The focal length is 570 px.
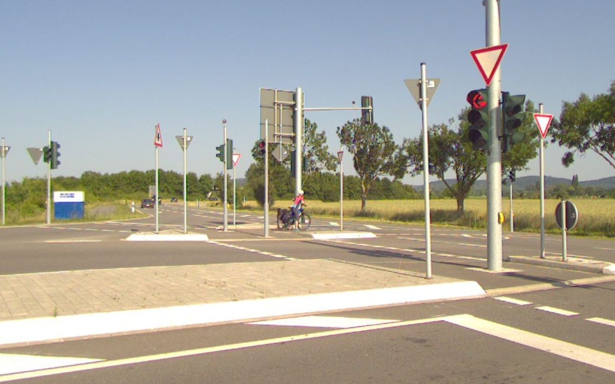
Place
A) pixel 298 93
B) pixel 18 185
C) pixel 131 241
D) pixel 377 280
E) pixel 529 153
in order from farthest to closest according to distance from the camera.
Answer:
pixel 18 185 > pixel 529 153 > pixel 298 93 > pixel 131 241 > pixel 377 280

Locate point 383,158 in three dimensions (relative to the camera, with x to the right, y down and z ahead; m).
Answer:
(7.24, -3.05, 55.03)

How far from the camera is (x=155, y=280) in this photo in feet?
25.3

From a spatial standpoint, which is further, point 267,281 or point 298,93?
point 298,93

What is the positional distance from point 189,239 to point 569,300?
35.6 ft

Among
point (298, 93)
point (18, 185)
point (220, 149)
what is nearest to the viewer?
point (220, 149)

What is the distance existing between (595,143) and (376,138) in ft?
71.5

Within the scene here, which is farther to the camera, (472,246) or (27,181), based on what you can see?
(27,181)

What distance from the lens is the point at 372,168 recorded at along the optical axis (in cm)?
5873

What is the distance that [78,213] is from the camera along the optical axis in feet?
88.0

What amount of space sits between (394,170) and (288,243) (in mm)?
37160

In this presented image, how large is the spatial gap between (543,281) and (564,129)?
28.1 meters

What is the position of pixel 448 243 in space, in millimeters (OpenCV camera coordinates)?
(4008, 1420, 16454)

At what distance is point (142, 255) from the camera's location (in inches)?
463

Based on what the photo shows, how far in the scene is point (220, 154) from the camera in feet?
72.8

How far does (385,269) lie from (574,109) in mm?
30028

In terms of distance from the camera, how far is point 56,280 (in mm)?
7628

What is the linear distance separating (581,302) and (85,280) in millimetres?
6671

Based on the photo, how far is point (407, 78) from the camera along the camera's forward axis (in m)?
9.02

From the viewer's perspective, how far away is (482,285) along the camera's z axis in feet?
28.3

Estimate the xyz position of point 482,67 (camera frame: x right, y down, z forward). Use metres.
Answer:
(3.42, -2.33, 11.28)

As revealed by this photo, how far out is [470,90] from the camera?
36.6 ft

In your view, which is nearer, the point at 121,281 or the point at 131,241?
the point at 121,281
